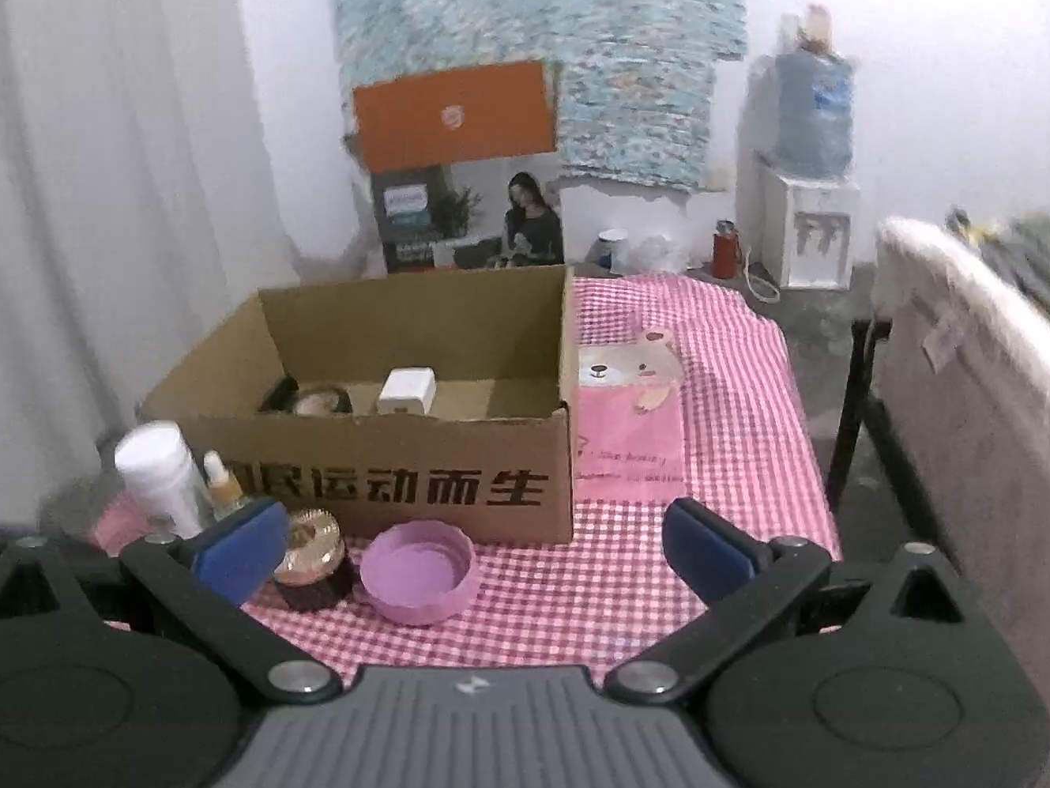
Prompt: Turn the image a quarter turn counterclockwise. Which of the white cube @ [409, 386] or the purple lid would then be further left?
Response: the white cube

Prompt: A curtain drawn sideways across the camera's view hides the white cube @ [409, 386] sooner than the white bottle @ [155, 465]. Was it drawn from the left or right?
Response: right

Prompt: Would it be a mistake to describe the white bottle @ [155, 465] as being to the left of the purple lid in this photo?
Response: no

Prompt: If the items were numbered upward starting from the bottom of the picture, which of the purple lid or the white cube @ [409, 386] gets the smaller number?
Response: the purple lid

